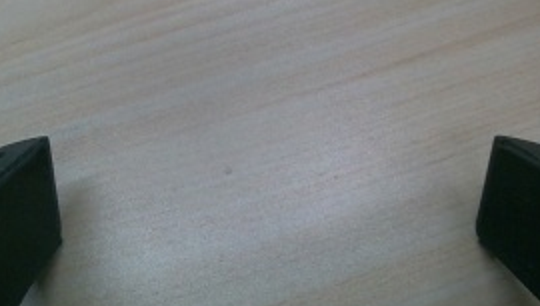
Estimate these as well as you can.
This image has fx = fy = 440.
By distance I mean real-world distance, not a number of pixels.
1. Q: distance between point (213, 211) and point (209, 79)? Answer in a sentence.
The vector from point (213, 211) to point (209, 79) has a length of 40 mm.
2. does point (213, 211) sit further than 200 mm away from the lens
Nope
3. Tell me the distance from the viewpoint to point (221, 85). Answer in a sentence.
The estimated depth of point (221, 85) from the camera is 128 mm.
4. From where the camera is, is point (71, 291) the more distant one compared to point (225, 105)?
Nope
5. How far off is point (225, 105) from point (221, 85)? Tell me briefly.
The straight-line distance between point (221, 85) and point (225, 105) is 7 mm.
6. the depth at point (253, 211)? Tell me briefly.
Point (253, 211) appears at a camera distance of 117 mm.
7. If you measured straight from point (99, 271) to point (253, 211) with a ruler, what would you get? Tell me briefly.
Between point (99, 271) and point (253, 211), the distance is 42 mm.
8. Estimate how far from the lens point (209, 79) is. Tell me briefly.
The z-distance from the camera to point (209, 79) is 128 mm.
